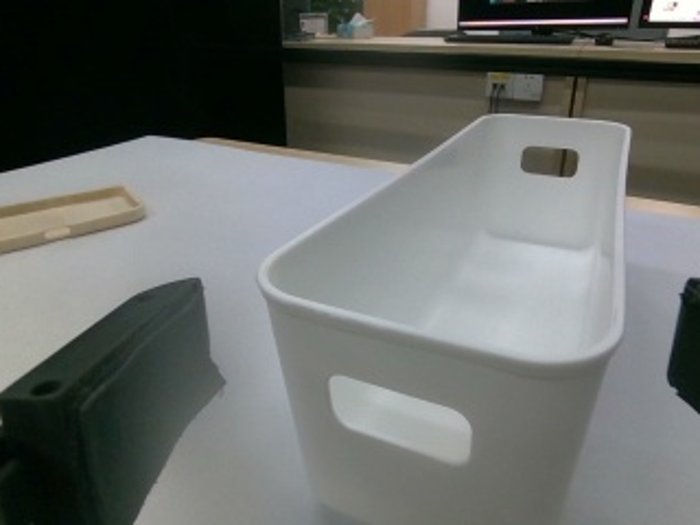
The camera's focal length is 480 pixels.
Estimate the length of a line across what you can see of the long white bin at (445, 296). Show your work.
True span ≈ 8.9 cm
Opposite edges: (270, 313), (622, 325)
Span in the image = √((622 − 270)² + (325 − 313)²) = 352 px
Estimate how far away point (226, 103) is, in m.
1.539
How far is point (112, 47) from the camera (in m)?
1.423
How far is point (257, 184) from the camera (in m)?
0.501
